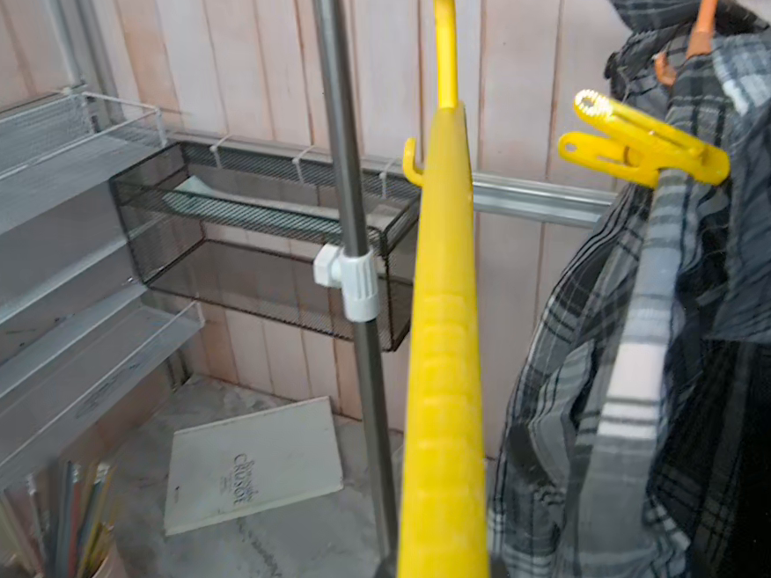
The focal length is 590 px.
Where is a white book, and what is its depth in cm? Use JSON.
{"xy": [260, 461], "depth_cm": 79.8}
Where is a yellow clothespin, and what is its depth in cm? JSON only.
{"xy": [642, 145], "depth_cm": 20.8}
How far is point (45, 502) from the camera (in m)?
0.591
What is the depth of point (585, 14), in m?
0.547
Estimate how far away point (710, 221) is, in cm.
20.8
